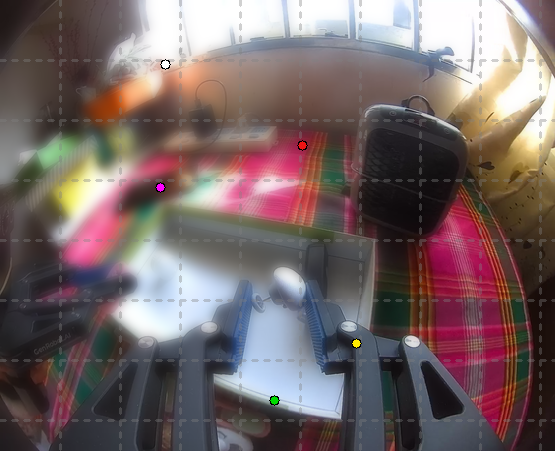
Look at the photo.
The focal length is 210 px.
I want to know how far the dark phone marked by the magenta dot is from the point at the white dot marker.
42.2 cm
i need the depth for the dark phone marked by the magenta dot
31.4 cm
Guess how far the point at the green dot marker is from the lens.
12.1 cm
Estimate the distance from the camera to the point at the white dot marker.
39.7 cm
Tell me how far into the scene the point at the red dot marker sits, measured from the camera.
38.5 cm
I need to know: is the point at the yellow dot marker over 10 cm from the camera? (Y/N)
N
